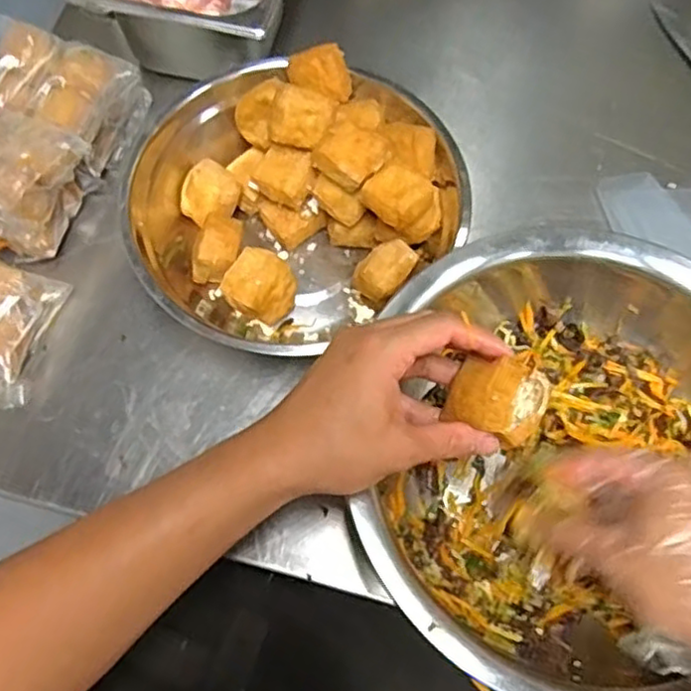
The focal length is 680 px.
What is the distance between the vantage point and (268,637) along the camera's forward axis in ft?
1.610

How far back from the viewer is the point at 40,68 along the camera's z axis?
1.804ft

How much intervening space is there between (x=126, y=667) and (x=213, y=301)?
0.276 meters

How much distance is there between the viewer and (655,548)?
13.30 inches

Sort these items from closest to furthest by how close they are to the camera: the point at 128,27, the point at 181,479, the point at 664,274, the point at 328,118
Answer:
the point at 181,479 < the point at 664,274 < the point at 328,118 < the point at 128,27

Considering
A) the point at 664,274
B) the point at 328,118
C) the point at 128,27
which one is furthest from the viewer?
the point at 128,27

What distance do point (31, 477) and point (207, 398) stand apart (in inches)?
5.55

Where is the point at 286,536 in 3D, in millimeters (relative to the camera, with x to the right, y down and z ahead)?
(-42, 136, 482)

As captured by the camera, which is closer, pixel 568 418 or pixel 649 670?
pixel 649 670

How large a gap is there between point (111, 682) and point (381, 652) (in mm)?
194

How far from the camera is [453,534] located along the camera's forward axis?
1.568ft

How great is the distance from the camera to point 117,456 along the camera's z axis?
50.0cm

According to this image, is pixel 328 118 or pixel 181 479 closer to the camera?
pixel 181 479

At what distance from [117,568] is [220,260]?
0.265 meters

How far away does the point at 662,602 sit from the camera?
331 mm

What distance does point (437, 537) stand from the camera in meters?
0.473

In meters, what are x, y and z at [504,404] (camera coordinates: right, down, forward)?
(0.085, 0.032, 0.367)

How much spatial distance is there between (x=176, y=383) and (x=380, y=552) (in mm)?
220

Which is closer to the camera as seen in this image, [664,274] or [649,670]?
[649,670]

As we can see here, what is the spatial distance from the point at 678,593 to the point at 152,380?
14.76 inches

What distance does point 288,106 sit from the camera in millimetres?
511

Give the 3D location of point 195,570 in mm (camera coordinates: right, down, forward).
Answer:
(-77, 114, 342)

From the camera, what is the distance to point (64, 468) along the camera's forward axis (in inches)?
19.49
